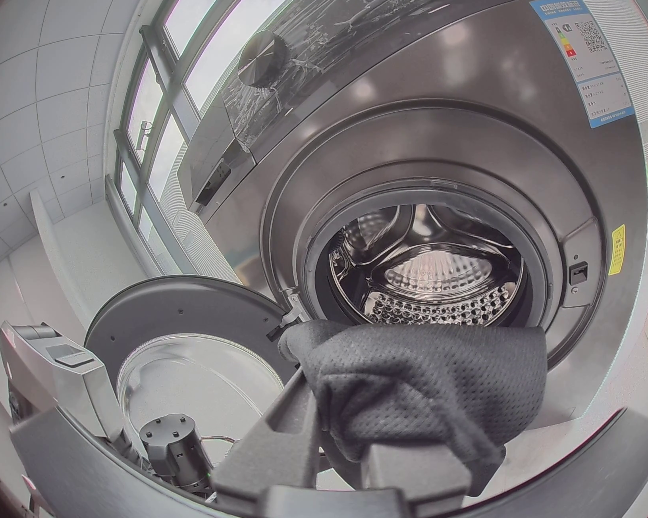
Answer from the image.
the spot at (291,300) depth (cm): 35.0
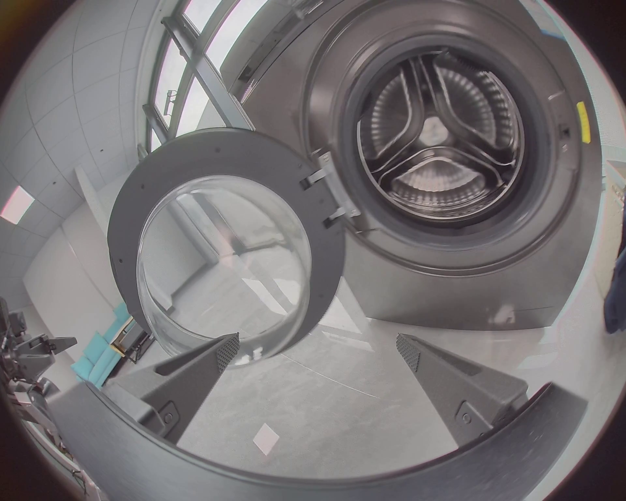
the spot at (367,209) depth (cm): 30.2
